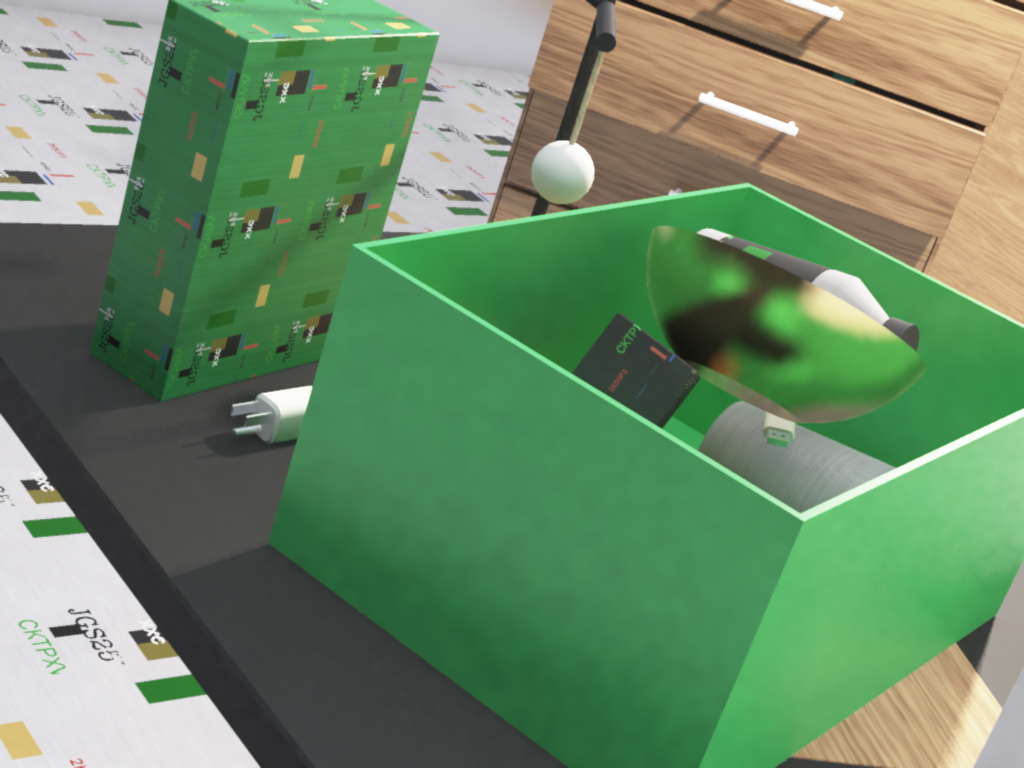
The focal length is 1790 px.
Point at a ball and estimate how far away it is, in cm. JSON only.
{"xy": [562, 172], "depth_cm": 111.9}
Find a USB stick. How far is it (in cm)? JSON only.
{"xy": [778, 430], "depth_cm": 103.1}
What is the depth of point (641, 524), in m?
0.777
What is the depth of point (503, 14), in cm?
426.7
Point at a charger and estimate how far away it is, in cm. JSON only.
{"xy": [274, 415], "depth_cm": 100.3}
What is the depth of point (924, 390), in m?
1.095
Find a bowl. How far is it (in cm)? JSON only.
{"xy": [772, 332], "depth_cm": 92.1}
